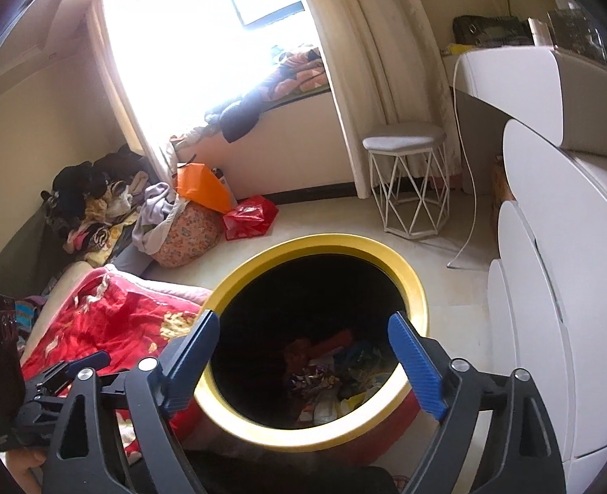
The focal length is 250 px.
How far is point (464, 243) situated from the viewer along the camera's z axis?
86.6 cm

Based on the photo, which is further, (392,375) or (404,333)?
(392,375)

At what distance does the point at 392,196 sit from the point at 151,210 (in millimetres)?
1433

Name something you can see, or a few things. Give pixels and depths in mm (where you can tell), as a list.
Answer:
- trash (330, 379): 356 mm
- white stool (406, 179)
- white cabinet (554, 267)
- bin (420, 291): 212 mm

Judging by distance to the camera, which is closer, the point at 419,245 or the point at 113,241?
the point at 419,245

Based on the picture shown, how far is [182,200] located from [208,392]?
1.424 meters

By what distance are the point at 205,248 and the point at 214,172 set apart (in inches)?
21.46

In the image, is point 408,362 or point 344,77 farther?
point 344,77

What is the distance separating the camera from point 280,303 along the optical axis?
14.41 inches

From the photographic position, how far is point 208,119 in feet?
4.774

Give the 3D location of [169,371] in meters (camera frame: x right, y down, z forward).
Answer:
(-0.048, 0.045, 0.071)

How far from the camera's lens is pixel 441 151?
0.897 metres

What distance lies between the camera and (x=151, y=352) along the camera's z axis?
0.276 meters

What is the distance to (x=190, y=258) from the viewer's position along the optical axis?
1.506 meters

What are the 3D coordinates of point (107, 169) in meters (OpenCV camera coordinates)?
(-1.525, -0.610, 1.380)

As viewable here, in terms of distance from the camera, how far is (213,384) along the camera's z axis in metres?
0.217

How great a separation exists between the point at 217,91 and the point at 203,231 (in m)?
1.008

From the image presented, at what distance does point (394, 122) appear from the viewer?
993 millimetres
